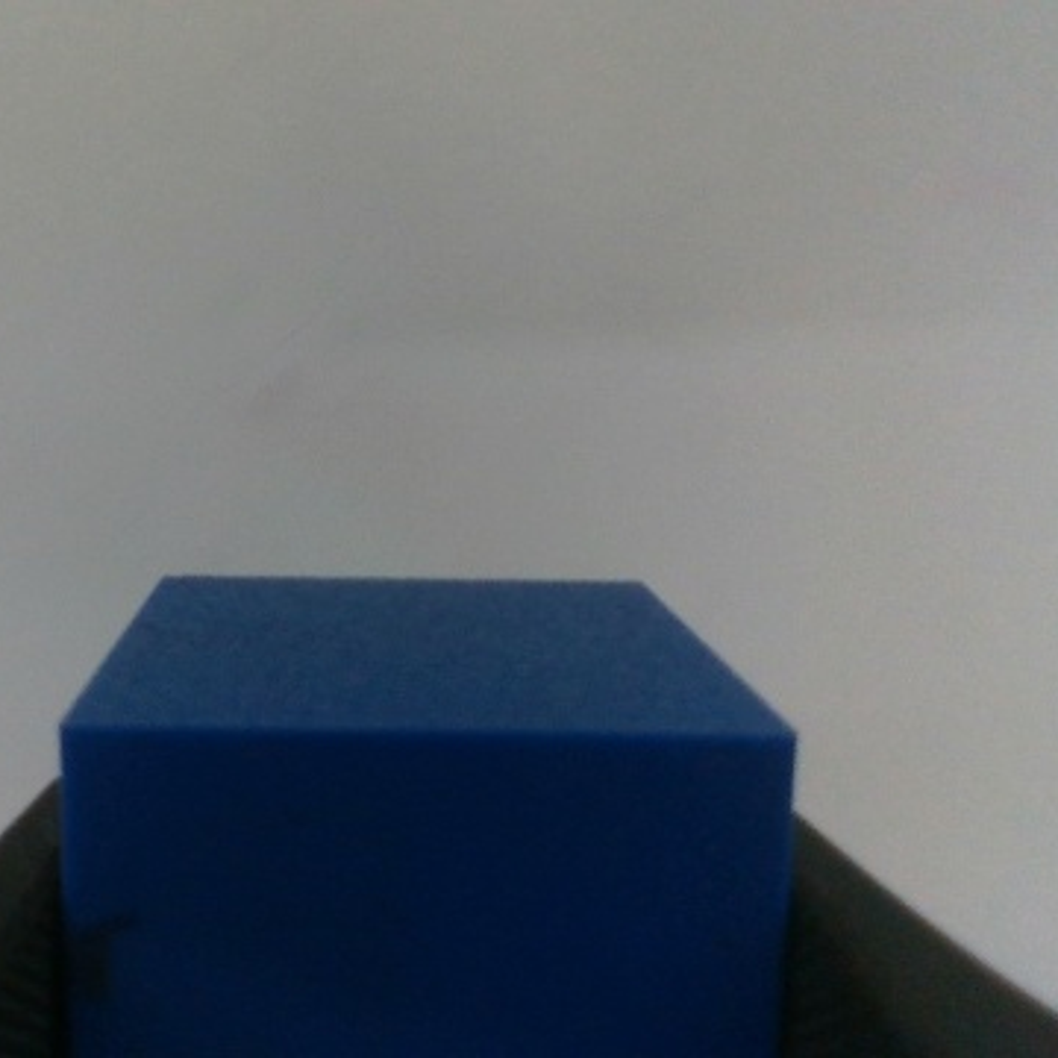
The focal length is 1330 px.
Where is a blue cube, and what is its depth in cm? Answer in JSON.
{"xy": [430, 783], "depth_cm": 10.5}
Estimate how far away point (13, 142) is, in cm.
23.8
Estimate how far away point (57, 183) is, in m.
0.239
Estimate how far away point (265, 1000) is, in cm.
10.7
